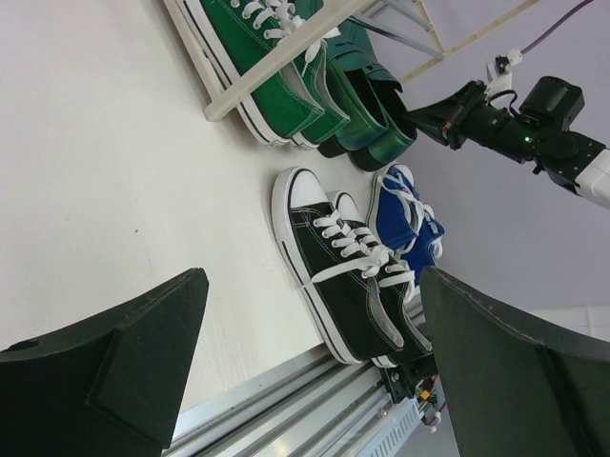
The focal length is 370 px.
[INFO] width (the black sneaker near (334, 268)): 9 cm
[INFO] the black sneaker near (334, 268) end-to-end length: 25 cm
